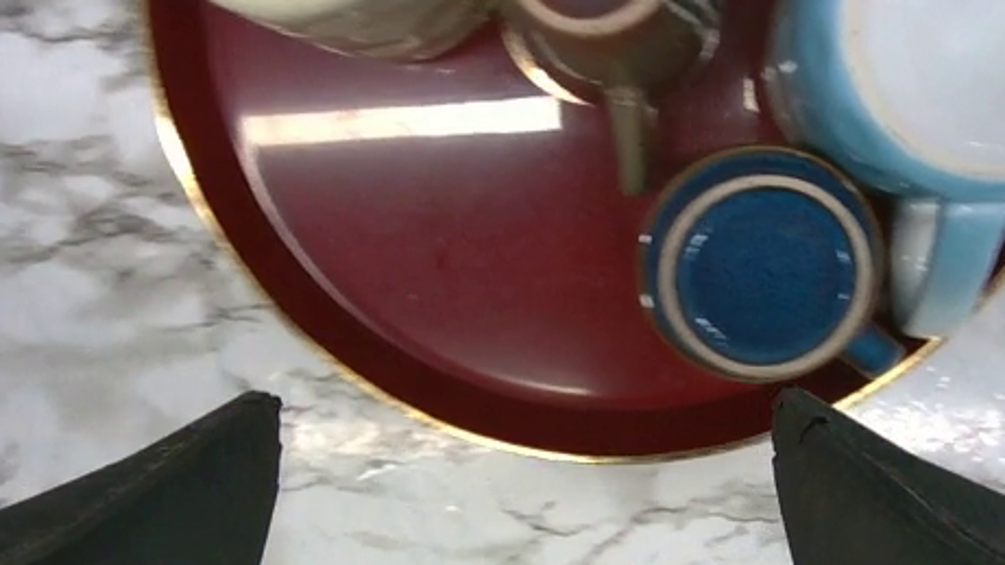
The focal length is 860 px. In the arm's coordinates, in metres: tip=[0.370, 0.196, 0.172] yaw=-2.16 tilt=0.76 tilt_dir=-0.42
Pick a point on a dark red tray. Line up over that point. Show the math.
Dark red tray: at (400, 297)
Spot straight below the gripper: (610, 302)
Offset right in the picture ≈ -0.075 m
Offset up in the picture ≈ 0.002 m
Picture right, in the arm's axes = (cos(yaw), sin(yaw)) = (cos(-2.16), sin(-2.16)) = (-0.556, -0.831)
Picture up, in the arm's axes = (-sin(yaw), cos(yaw)) = (0.831, -0.556)
Move = offset right × picture right + offset up × picture up = -0.075 × (-0.556, -0.831) + 0.002 × (0.831, -0.556) = (0.043, 0.061) m
New position = tip + move = (0.370, 0.196) + (0.043, 0.061) = (0.413, 0.257) m
Length of the move = √(0.043² + 0.061²) = 0.075 m
Lined up to begin with (within 0.02 m)? 0.075 ≥ 0.02, so no
